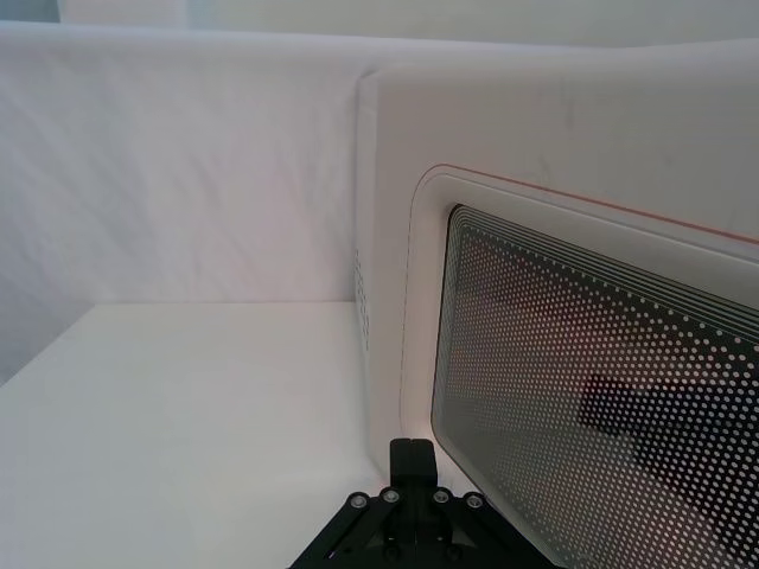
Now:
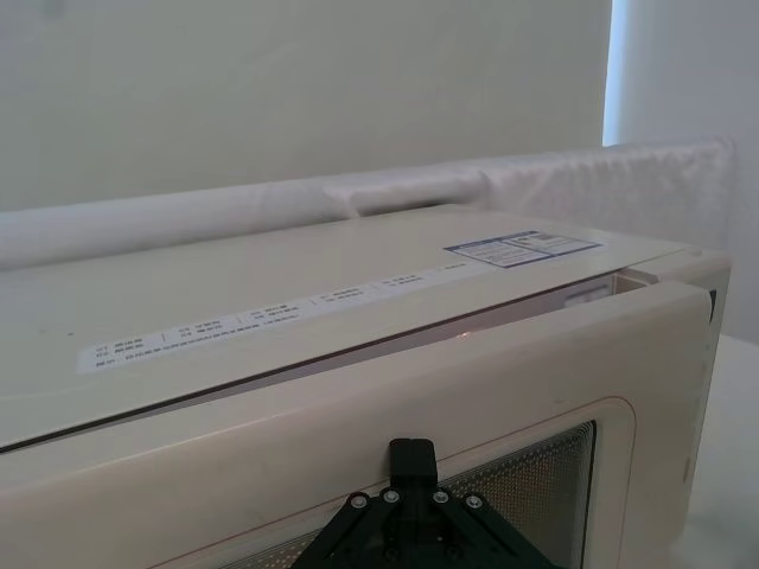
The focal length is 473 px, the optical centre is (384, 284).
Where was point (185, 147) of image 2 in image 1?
[490, 16]
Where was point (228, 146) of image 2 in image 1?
[524, 20]
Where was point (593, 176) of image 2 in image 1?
out of view
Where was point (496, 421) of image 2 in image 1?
out of view
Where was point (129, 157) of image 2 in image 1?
[446, 19]
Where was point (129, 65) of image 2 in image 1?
out of view
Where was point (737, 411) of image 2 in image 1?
out of view
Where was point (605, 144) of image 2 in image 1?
out of view
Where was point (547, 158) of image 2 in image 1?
out of view
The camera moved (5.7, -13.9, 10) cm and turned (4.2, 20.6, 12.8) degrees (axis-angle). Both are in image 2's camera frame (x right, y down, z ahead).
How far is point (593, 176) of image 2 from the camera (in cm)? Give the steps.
Match in image 1: out of view, so can't triangulate
Depth ≈ 66.7 cm
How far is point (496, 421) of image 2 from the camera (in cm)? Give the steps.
Match in image 1: out of view, so can't triangulate
Depth ≈ 18.7 cm
